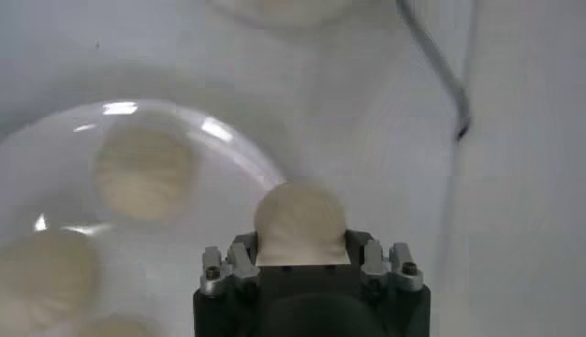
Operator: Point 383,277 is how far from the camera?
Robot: 15.4cm
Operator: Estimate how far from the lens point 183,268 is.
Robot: 30.0cm
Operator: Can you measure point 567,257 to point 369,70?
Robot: 41.6cm
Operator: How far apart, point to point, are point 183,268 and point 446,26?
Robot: 45.8cm
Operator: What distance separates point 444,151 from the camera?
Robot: 40.2cm
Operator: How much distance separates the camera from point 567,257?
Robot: 45.3cm
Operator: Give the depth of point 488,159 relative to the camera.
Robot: 42.3cm
